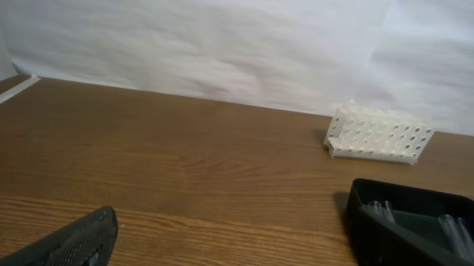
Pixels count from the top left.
<question>which way to nudge the arm for the tray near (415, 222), left or right</question>
<answer>right</answer>
<question>Determine the vertical component, in the gripper camera image, of the tray's offset from the gripper's pointing line. Answer in cm. Digits only. Count up as positive.</question>
<answer>-19.2</answer>
<question>gap between jaw tips and the rack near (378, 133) in cm? Digits only.</question>
<answer>44.7</answer>
<question>How far forward must the end effector still travel before its fingertips draw even with the tray in cm? Digits only.</question>
<answer>18.6</answer>
